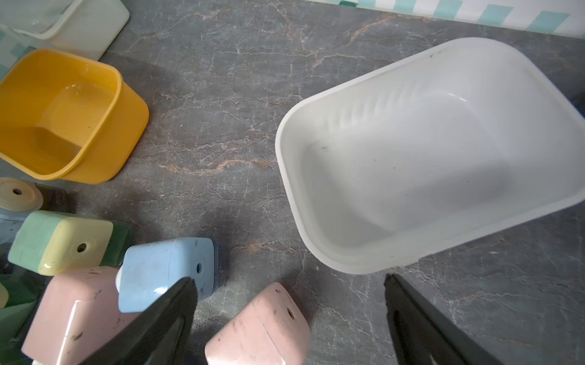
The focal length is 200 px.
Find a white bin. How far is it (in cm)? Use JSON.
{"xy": [283, 152], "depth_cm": 20.8}
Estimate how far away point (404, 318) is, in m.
0.077
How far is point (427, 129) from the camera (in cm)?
24.8
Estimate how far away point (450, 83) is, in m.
0.242
